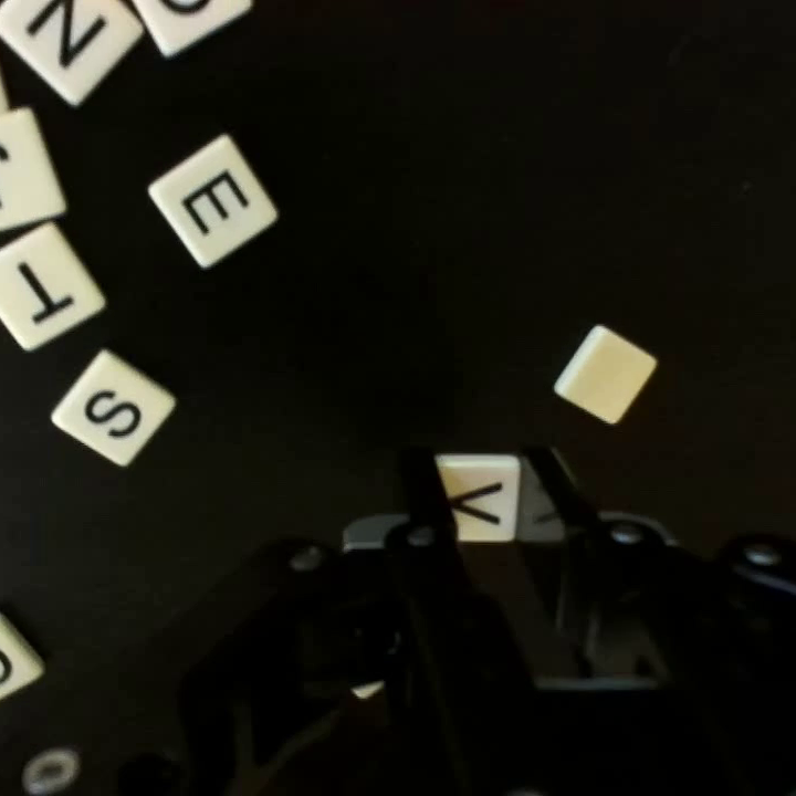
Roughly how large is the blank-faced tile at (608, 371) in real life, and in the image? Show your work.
Real size ~ 2.0 cm
Opposite edges: (583, 409), (629, 340)
Apparent size = sqrt((629 - 583)**2 + (409 - 340)**2) = 83 px
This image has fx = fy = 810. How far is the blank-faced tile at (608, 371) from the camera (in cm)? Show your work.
Distance = focal length * real size / apparent size = 810 * 2.0 / 83 = 19.5 cm
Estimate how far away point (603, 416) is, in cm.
20.1
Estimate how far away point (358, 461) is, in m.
0.19
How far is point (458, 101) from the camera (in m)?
0.17
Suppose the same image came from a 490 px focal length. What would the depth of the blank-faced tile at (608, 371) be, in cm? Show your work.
Distance = focal length * real size / apparent size = 490 * 2.0 / 83 = 11.8 cm
